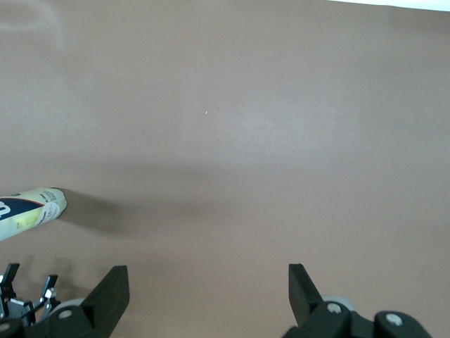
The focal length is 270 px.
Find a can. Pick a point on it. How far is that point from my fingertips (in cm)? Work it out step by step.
Where the fingertips would meet: pixel (208, 269), depth ≈ 16.4 cm
Can: pixel (24, 210), depth ≈ 48.9 cm
Ahead = object depth - fingertip depth = 48.9 - 16.4 = 32.5 cm
Right of the fingertips ≈ -35.7 cm
Down from the fingertips ≈ 1.4 cm
Straight-line distance = √(ahead² + right² + down²) = √(32.5² + (-35.7)² + 1.4²) = 48.3 cm
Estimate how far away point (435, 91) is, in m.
0.588
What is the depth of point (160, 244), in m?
0.632
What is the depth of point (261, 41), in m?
0.586
